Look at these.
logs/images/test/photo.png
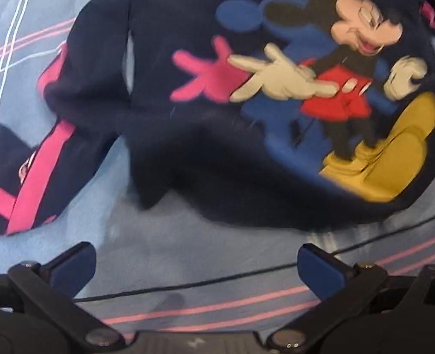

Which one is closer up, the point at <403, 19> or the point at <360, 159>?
point at <360, 159>
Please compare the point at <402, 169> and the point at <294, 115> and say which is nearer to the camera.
point at <402, 169>
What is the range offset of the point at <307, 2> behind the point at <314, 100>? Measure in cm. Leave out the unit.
5.6
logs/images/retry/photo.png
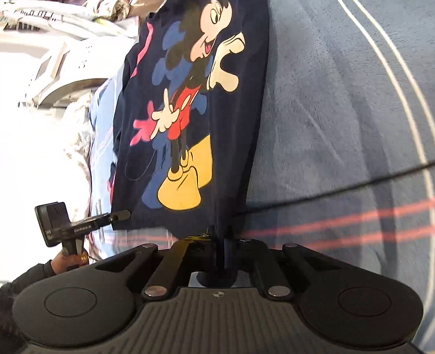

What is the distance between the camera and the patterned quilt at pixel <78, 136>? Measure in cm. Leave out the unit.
80.4
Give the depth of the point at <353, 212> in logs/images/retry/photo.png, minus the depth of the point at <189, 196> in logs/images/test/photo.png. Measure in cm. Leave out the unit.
-13.0
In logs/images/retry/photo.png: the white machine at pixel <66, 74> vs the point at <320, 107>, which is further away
white machine at pixel <66, 74>
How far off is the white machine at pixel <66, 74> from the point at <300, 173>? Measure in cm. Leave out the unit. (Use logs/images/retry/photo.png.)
121.1
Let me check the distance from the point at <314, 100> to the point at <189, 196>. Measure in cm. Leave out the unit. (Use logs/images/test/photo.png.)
15.7
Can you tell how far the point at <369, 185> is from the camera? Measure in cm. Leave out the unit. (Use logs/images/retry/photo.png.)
12.4
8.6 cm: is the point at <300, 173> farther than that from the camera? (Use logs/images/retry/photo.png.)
yes
